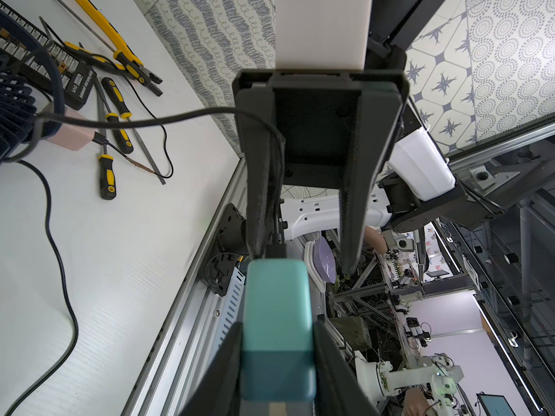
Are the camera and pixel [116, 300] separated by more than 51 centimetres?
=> no
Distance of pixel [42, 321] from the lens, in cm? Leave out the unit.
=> 23.0
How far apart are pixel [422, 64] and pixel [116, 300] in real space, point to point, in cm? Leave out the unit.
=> 71.6
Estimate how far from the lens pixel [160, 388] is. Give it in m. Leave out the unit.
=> 0.303
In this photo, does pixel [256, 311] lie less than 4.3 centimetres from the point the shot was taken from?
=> no
